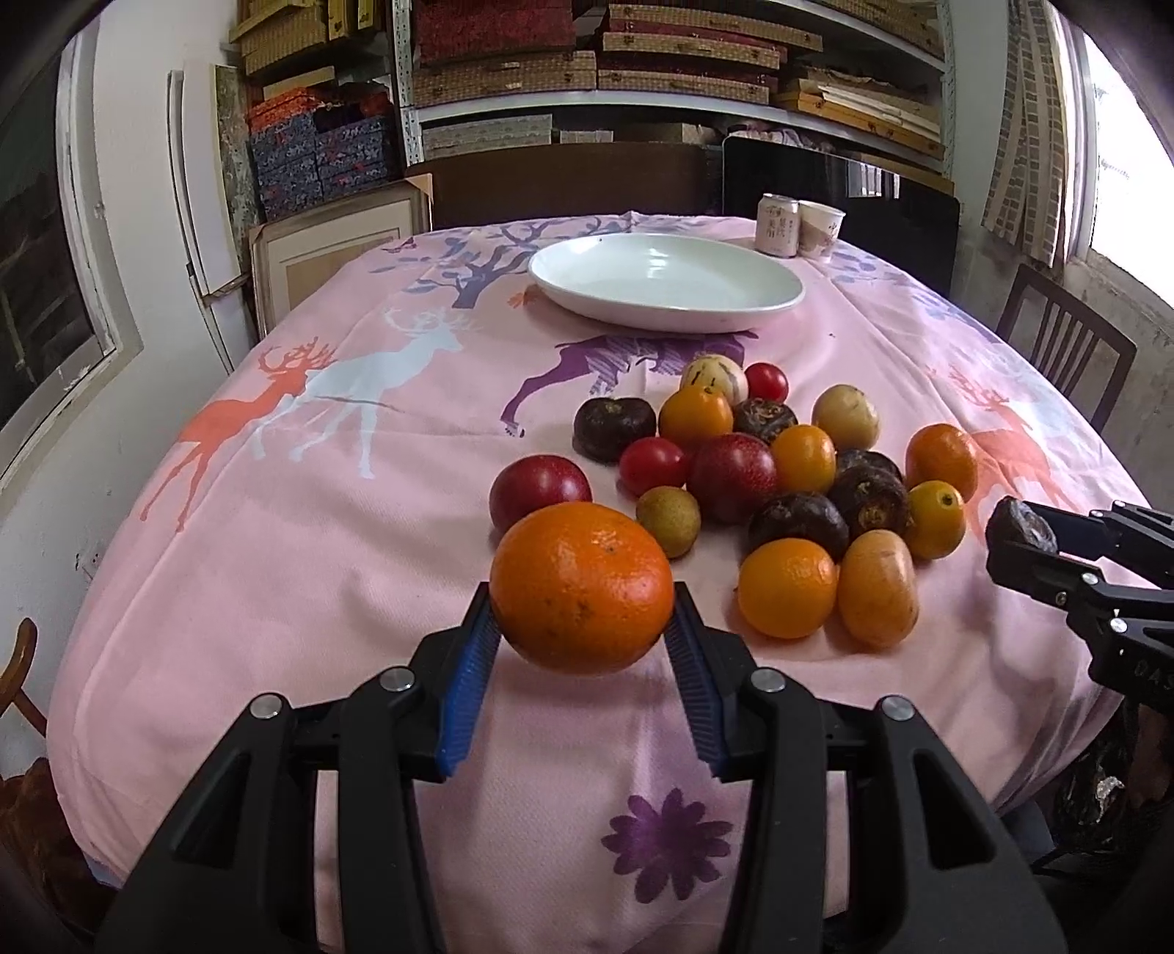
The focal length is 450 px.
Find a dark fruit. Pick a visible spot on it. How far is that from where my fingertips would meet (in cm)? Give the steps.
Where the fingertips would meet: at (579, 601), depth ≈ 13.1 cm
Dark fruit: at (609, 425), depth ≈ 21.9 cm
Ahead = object depth - fingertip depth = 21.9 - 13.1 = 8.8 cm
Right of the fingertips ≈ 1.4 cm
Down from the fingertips ≈ -6.3 cm
Straight-line distance = √(ahead² + right² + down²) = √(8.8² + 1.4² + (-6.3)²) = 10.9 cm
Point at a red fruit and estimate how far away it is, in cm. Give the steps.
Pixel: (536, 481)
Edges: (489, 503), (581, 470)
Size in the image = √((581 - 489)² + (503 - 470)²) = 98 px
Real size ≈ 3.8 cm
Distance from the camera = focal length × real size / size in the image = 450 × 3.8 / 98 = 17.4 cm
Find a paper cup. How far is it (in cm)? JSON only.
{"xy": [821, 223], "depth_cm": 49.8}
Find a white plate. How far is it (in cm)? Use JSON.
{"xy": [658, 282], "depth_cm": 41.6}
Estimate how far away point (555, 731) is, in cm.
12.2
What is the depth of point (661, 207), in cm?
115.5
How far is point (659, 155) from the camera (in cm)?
105.4
